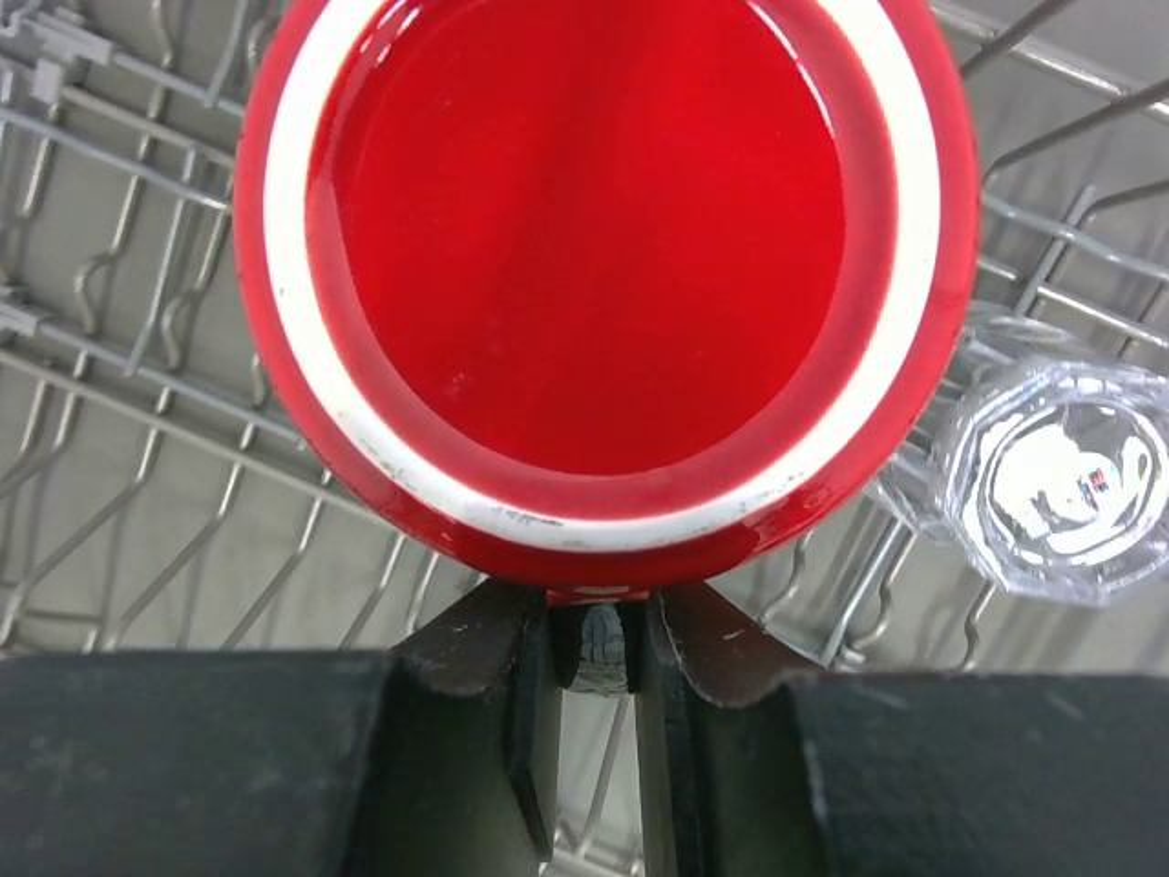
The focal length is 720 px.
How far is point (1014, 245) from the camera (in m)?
0.205
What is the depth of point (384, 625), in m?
0.237
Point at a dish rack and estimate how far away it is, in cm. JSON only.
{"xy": [172, 519], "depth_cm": 23.4}
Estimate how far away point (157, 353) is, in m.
0.223
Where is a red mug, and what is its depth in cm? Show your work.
Position in the image: (607, 274)
Opposite edges: (245, 298), (967, 298)
Size in the image = 967 − 245 = 722 px
Actual size ≈ 9.5 cm
Depth = focal length × actual size ÷ size in the image = 720 × 9.5 ÷ 722 = 9.5 cm
